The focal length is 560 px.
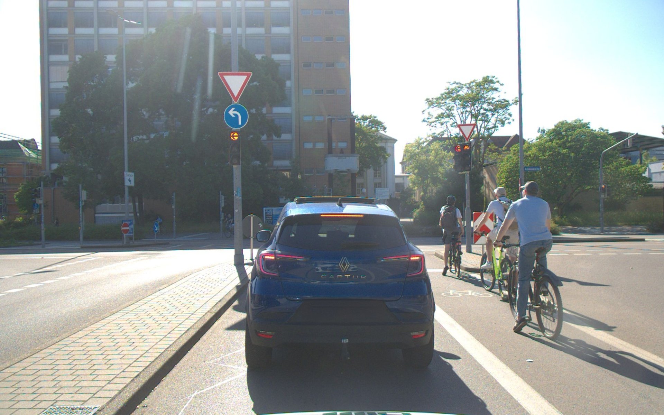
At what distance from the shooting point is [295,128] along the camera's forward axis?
261 feet

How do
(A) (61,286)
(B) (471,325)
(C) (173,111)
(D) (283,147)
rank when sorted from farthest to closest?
1. (D) (283,147)
2. (C) (173,111)
3. (A) (61,286)
4. (B) (471,325)

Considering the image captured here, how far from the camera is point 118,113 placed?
49.0 meters

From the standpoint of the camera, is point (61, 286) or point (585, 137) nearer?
point (61, 286)

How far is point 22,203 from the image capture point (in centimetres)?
7278

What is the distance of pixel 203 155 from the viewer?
53.2 metres

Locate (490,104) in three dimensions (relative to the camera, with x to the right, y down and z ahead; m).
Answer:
(19.94, -12.38, 72.82)

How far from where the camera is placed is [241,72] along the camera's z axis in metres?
13.9

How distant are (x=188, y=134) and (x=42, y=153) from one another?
38723 mm

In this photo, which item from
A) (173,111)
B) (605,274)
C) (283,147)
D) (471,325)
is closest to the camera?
(471,325)

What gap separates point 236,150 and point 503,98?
3501cm

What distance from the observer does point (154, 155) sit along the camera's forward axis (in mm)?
48565

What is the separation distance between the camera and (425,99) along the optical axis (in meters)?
68.5

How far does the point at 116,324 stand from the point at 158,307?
3.27ft

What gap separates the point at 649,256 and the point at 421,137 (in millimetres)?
57383

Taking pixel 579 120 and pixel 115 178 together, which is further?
pixel 115 178

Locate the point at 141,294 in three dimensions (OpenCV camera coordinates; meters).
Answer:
(-3.47, 1.52, 9.86)

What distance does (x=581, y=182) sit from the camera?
4136 cm

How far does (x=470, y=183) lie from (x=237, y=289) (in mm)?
31293

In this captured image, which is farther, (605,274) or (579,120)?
(579,120)

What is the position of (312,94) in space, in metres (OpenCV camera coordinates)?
(-3.50, -14.87, 79.62)

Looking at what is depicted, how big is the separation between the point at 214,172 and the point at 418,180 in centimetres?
3656

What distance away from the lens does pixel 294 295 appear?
4821 mm
